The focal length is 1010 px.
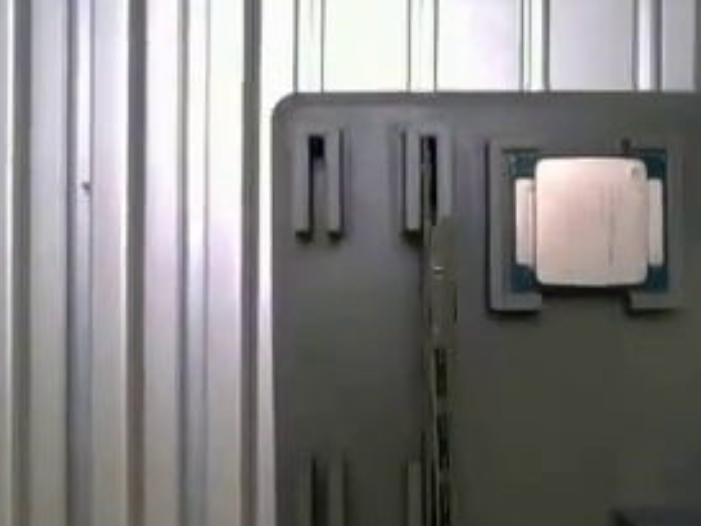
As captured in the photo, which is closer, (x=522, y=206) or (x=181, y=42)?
(x=522, y=206)

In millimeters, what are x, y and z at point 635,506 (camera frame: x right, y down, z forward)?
(98, 84, 340)

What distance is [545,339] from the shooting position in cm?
34.4

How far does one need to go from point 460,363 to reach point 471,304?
20 mm

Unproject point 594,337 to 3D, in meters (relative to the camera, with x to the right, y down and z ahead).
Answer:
(0.084, 0.026, 0.344)

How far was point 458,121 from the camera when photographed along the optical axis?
349 millimetres

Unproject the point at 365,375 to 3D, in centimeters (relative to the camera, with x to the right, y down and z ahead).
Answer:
(0.5, 3.9, 34.3)

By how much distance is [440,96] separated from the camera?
0.351 metres

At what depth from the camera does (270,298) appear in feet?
1.159

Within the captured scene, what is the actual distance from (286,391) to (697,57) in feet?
0.609

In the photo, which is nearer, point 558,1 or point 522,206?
point 522,206

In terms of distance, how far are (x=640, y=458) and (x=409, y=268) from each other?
0.338 feet

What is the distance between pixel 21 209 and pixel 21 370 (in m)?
0.056

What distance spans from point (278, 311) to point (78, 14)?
126 mm

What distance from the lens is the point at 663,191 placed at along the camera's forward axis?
33.7 centimetres

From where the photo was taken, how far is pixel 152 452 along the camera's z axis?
1.151 ft

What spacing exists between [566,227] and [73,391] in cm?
17.8

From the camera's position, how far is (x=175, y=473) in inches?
13.79

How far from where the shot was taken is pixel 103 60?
359 millimetres

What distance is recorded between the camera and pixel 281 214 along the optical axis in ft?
1.146
